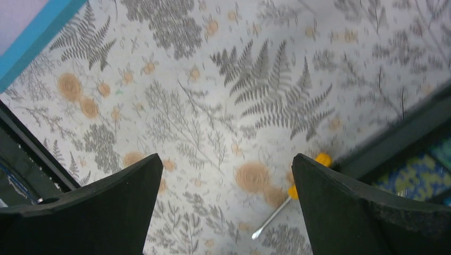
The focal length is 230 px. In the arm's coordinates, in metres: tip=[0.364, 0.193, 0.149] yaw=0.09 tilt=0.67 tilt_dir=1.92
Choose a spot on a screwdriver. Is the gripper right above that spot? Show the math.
Screwdriver: at (323, 156)
Where the gripper would land: (251, 118)
Error right in the picture ~ 0.087 m
Error up in the picture ~ -0.041 m
Picture right, in the arm's axes = (cos(yaw), sin(yaw)) = (cos(0.09), sin(0.09)) = (0.996, 0.090)
Picture up, in the arm's axes = (-sin(yaw), cos(yaw)) = (-0.090, 0.996)
Move = error right * picture right + error up * picture up = 0.087 * (0.996, 0.090) + (-0.041) * (-0.090, 0.996) = (0.090, -0.033) m
New position = tip + move = (0.364, 0.193) + (0.090, -0.033) = (0.454, 0.160) m
Distance to move = sqrt(0.090**2 + (-0.033)**2) = 0.096 m
Lined up (within 0.02 m)? 0.096 >= 0.02, so no
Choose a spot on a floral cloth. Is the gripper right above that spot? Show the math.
Floral cloth: at (227, 85)
Where the gripper would land: (251, 118)
Error right in the picture ~ -0.029 m
Error up in the picture ~ 0.042 m
Picture right, in the arm's axes = (cos(yaw), sin(yaw)) = (cos(0.09), sin(0.09)) = (0.996, 0.090)
Picture up, in the arm's axes = (-sin(yaw), cos(yaw)) = (-0.090, 0.996)
Move = error right * picture right + error up * picture up = -0.029 * (0.996, 0.090) + 0.042 * (-0.090, 0.996) = (-0.033, 0.039) m
New position = tip + move = (0.364, 0.193) + (-0.033, 0.039) = (0.331, 0.232) m
Distance to move = sqrt((-0.033)**2 + 0.039**2) = 0.051 m
Lined up (within 0.02 m)? 0.051 >= 0.02, so no
